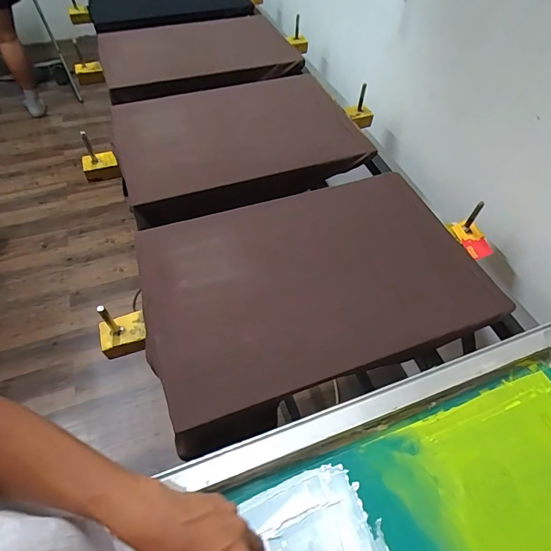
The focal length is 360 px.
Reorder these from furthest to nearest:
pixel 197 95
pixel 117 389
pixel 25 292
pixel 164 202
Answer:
pixel 25 292, pixel 117 389, pixel 197 95, pixel 164 202

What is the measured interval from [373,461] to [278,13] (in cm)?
191.9

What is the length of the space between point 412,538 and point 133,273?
1576mm

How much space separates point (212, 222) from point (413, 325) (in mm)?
442

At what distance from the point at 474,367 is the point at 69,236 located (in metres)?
1.909

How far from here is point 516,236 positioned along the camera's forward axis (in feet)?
2.717

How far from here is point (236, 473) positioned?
0.464 meters

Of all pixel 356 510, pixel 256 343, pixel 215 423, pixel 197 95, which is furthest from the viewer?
pixel 197 95

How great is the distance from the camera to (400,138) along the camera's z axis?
42.75 inches

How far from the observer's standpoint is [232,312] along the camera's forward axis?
66.1cm

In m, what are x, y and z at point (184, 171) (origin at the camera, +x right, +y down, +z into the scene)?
(-0.258, -0.293, 1.032)

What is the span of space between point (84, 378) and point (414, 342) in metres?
1.268

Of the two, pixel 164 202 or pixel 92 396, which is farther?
pixel 92 396

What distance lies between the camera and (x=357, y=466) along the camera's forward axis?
49.4 centimetres

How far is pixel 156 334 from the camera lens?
609 millimetres

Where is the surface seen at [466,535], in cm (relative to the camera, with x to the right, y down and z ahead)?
(23.8, 32.4, 45.4)

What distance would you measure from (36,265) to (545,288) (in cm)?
196.8

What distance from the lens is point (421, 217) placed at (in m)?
0.741

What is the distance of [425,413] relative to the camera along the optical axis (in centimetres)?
54.0

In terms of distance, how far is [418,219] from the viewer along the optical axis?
2.432 feet

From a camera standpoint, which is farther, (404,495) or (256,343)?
(256,343)

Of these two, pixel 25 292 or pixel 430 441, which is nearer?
pixel 430 441

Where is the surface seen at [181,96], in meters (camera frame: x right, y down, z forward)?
(-0.268, -0.514, 1.047)
